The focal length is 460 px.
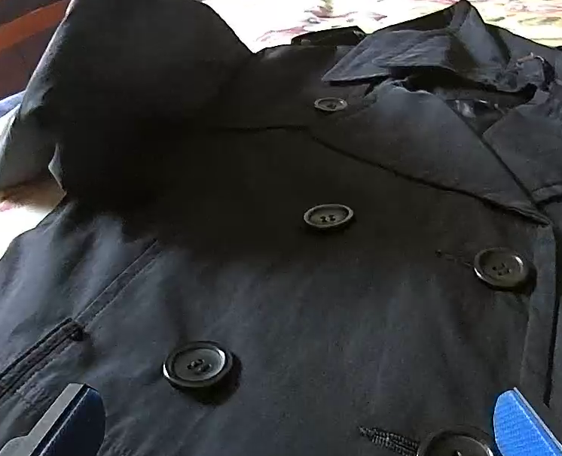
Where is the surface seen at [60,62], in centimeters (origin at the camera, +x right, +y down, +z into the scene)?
(-11.5, -8.8, 22.1)

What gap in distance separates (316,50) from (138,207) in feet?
0.833

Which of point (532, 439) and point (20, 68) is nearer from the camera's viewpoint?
point (532, 439)

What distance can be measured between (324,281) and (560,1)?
79.3cm

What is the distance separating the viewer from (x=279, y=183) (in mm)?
253

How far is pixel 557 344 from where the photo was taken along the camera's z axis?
0.129 metres

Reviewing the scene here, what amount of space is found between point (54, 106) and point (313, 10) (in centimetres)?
63.4

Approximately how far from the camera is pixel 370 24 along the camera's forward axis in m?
0.620

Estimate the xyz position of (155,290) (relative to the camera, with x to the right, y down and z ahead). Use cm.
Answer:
(-5.4, 2.6, 19.8)

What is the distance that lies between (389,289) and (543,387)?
0.071 meters

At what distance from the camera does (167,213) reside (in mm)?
243

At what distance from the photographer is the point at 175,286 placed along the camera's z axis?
0.651 feet

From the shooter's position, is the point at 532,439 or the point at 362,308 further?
the point at 362,308

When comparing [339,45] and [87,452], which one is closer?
[87,452]

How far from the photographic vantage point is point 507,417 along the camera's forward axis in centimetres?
9.8

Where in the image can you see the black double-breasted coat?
(379, 272)

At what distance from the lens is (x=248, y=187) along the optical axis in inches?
9.96

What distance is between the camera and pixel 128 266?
0.213 meters
